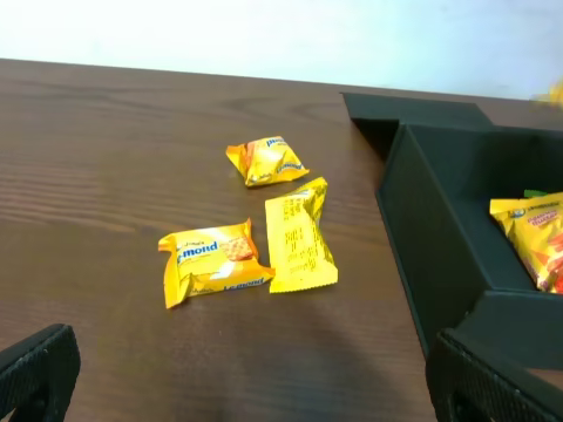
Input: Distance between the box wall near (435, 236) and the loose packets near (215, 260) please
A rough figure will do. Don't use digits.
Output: Fifteen centimetres.
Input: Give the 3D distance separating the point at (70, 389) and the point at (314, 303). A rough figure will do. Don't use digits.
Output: Twenty-one centimetres.
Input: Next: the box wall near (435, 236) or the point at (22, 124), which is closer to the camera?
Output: The box wall near (435, 236).
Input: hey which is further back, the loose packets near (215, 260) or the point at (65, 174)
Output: The point at (65, 174).
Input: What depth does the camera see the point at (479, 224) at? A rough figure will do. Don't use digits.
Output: Thirty-seven centimetres.
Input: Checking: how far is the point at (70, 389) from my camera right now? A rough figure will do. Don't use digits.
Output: Nine centimetres.
